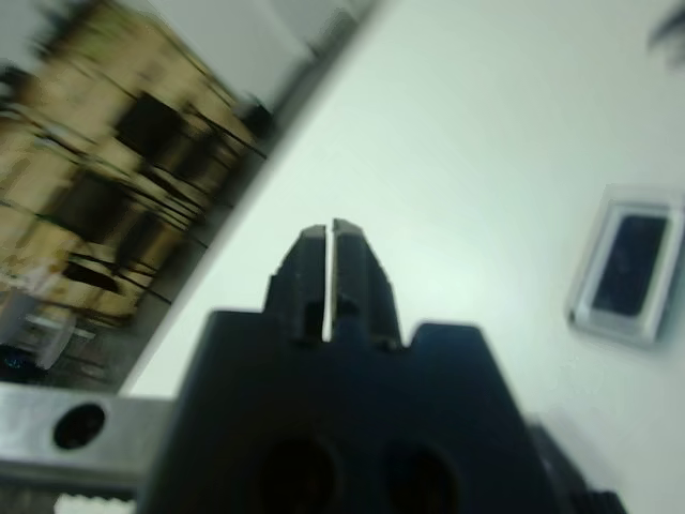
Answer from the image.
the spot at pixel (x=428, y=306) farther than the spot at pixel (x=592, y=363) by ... 8.9 cm.
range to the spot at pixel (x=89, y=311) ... 214.6 cm.
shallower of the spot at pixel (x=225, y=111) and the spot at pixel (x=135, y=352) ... The spot at pixel (x=135, y=352).
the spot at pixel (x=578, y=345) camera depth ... 21.6 cm.
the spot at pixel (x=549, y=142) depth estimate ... 30.3 cm.
